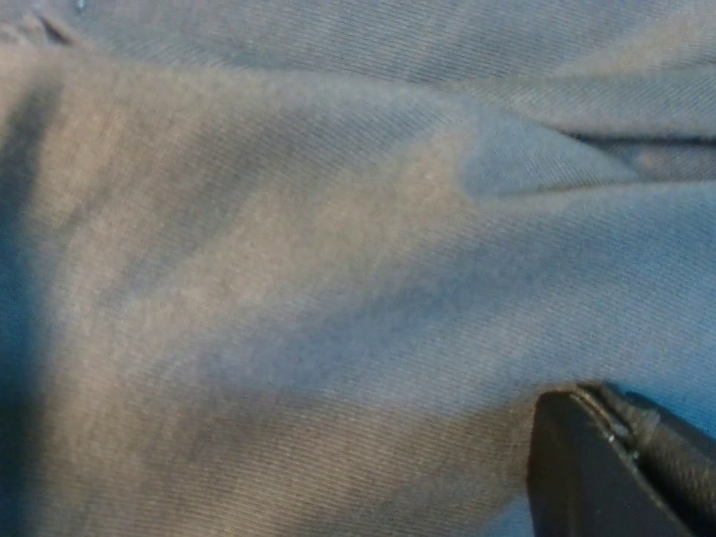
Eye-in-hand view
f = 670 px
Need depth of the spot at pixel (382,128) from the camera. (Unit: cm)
11.4 cm

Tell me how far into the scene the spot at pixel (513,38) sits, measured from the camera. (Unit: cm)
12.3 cm

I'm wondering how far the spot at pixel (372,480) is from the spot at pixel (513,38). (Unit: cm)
8.1 cm

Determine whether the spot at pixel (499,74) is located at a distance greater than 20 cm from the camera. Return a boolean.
false

